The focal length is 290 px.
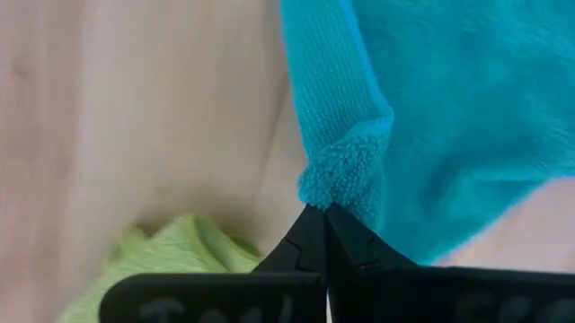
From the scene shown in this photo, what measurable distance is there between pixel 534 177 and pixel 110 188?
21.8cm

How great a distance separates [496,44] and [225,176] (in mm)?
144

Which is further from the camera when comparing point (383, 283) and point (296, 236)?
point (296, 236)

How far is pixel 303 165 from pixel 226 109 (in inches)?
1.87

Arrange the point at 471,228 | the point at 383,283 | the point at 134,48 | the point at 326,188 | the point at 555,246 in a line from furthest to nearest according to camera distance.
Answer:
the point at 555,246
the point at 471,228
the point at 134,48
the point at 326,188
the point at 383,283

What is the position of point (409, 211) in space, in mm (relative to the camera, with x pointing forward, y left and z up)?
(150, -62, -24)

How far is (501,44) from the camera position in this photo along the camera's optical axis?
0.438ft

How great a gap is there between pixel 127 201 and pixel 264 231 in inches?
2.95

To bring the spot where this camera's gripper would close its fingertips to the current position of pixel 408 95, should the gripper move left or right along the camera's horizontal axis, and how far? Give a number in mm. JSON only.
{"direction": "right", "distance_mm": 46}

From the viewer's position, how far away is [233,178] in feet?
0.502

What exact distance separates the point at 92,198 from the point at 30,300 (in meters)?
0.081

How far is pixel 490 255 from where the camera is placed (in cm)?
17.7

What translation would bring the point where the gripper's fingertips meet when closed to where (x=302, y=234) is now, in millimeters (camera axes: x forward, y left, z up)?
(-32, 7, 0)

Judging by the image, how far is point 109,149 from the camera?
144 mm

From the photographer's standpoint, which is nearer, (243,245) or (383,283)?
(383,283)

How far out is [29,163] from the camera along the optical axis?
0.145 meters

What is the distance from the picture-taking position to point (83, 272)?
16.6 cm

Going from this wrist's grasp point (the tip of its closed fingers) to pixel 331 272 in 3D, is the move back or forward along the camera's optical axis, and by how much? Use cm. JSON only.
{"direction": "back", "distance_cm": 2.6}

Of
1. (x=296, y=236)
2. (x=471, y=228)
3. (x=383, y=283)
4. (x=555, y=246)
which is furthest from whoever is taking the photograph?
(x=555, y=246)

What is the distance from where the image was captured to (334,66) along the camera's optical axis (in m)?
0.120

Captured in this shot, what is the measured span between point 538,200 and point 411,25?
0.417 ft

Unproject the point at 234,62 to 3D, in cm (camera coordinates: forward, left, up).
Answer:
(13.5, 2.5, 4.7)

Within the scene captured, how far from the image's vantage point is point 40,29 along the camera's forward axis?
0.126 meters

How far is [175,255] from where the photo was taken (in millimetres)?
132

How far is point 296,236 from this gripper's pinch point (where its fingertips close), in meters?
0.034

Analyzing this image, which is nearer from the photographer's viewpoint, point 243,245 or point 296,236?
point 296,236

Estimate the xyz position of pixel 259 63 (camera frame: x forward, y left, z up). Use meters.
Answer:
(0.135, 0.014, 0.047)
